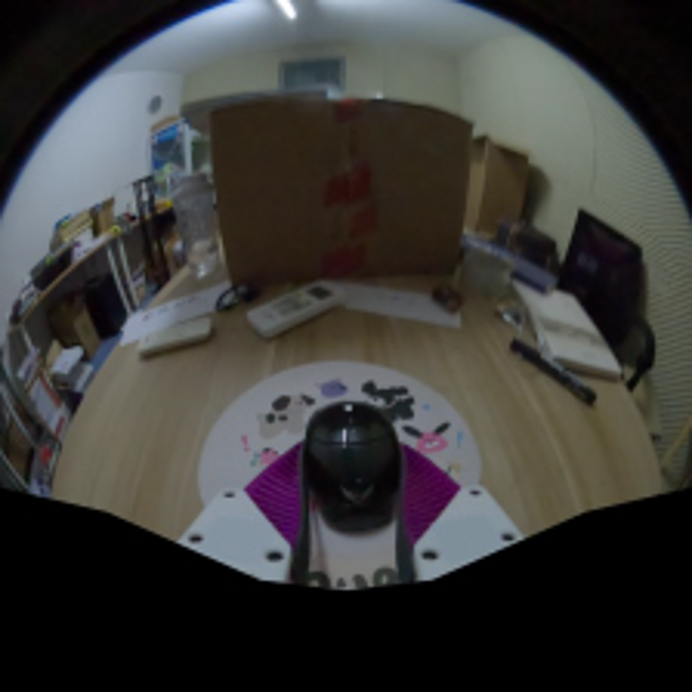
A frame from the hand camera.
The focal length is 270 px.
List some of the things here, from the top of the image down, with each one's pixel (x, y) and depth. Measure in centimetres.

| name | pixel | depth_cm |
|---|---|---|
| cardboard box | [498, 174] | 143.8 |
| cardboard box | [307, 189] | 34.3 |
| clear plastic container | [193, 193] | 38.5 |
| white paper sheet | [366, 298] | 39.7 |
| white paper sheet | [199, 304] | 39.7 |
| white remote control | [291, 310] | 34.1 |
| white remote control | [199, 329] | 31.6 |
| black marker pen | [566, 378] | 24.6 |

